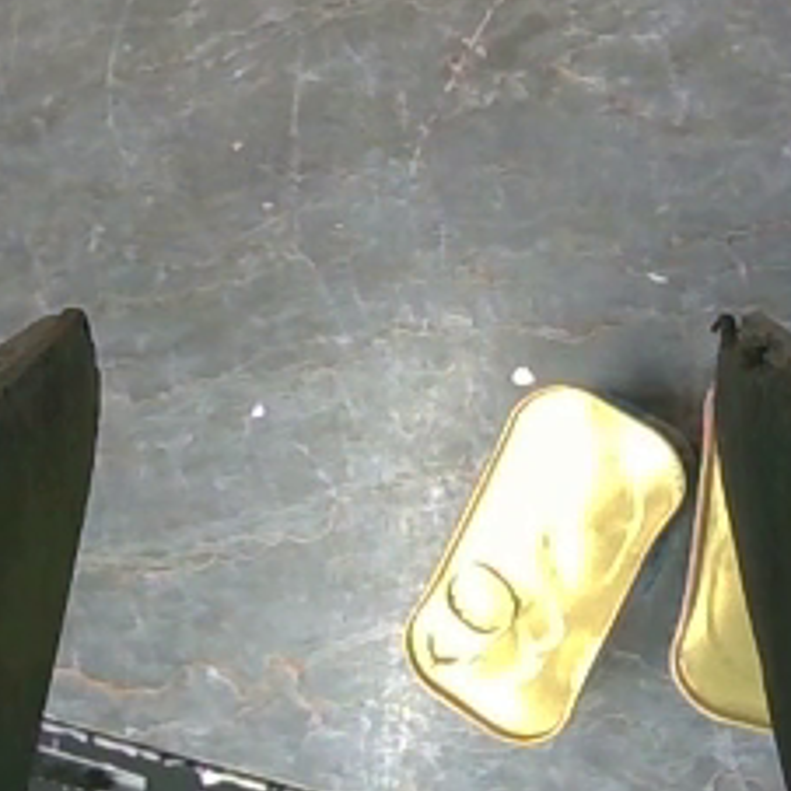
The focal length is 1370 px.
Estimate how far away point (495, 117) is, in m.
0.47
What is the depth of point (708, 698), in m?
0.38
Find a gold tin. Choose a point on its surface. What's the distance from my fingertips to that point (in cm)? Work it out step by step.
Where the fingertips would meet: pixel (398, 361), depth ~ 14.9 cm
Gold tin: pixel (575, 498), depth ~ 39.7 cm
Forward = object depth - fingertip depth = 39.7 - 14.9 = 24.8 cm
Right of the fingertips ~ 4.8 cm
Down from the fingertips ~ 6.8 cm
Distance = sqrt(forward**2 + right**2 + down**2) = sqrt(24.8**2 + 4.8**2 + 6.8**2) = 26.2 cm
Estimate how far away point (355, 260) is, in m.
0.48
